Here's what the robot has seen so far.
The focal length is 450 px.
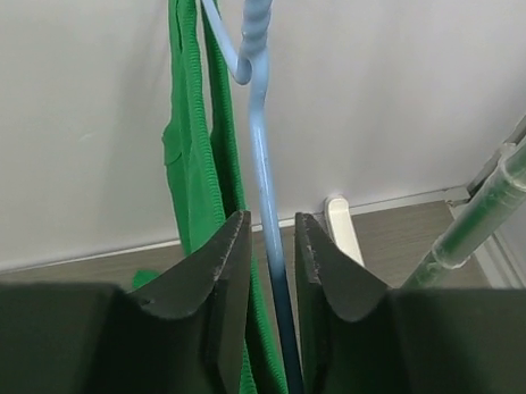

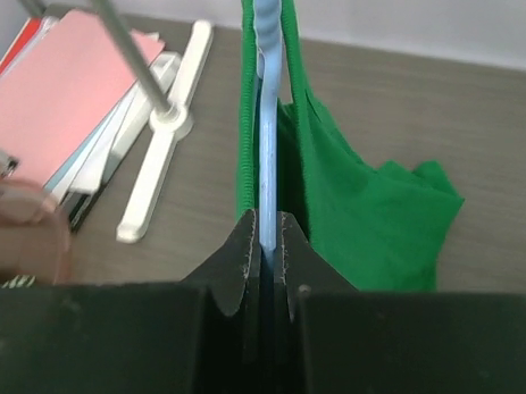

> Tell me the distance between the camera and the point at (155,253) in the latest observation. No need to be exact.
23 inches
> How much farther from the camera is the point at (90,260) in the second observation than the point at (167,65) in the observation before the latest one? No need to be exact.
10 inches
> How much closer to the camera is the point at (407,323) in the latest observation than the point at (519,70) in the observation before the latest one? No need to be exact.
17 inches
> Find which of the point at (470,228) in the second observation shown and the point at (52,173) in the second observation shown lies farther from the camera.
the point at (52,173) in the second observation shown
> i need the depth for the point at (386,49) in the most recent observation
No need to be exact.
26 inches
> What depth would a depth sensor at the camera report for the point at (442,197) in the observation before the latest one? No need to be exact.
26 inches
